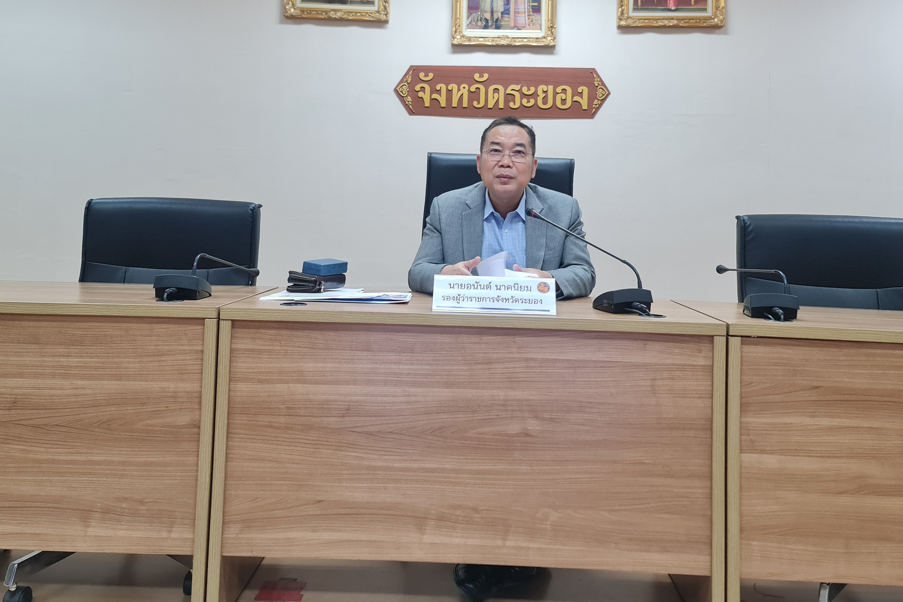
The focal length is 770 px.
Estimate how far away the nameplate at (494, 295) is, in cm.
191.7
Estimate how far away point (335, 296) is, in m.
2.162
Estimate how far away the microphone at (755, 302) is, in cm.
213.2
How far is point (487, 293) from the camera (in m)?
1.875
